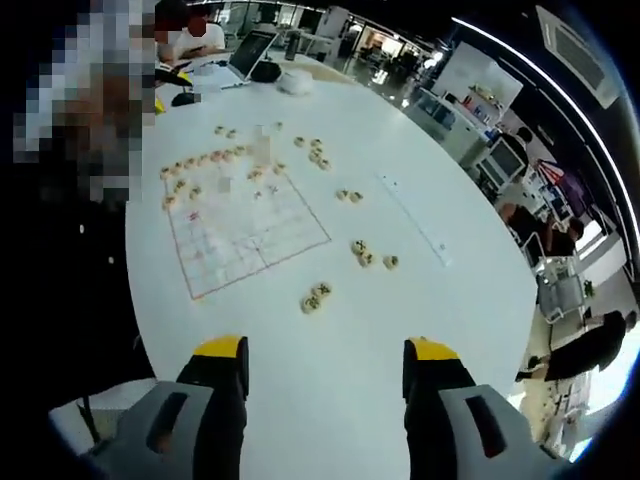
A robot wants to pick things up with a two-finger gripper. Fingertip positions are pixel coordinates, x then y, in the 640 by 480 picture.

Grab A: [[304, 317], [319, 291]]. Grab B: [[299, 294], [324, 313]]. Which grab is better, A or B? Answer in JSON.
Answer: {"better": "B", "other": "finger_hits_object"}

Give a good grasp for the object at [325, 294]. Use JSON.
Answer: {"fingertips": [[304, 289], [328, 308]]}

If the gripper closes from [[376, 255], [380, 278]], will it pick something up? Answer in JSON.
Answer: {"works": false, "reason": "misses"}

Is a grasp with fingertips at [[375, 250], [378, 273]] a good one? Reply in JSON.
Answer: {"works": false, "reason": "misses"}

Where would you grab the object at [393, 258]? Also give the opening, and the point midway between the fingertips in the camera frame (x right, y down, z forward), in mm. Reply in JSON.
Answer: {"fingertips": [[383, 253], [397, 271]], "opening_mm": 45, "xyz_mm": [119, 40, 377]}

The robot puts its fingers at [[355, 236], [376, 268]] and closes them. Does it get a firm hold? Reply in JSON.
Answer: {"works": true}

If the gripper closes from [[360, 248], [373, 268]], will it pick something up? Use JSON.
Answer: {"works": false, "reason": "finger_hits_object"}

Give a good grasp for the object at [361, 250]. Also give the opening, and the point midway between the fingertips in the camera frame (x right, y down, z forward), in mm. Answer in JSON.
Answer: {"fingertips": [[353, 258], [372, 248]], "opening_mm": 48, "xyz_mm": [66, 21, 370]}

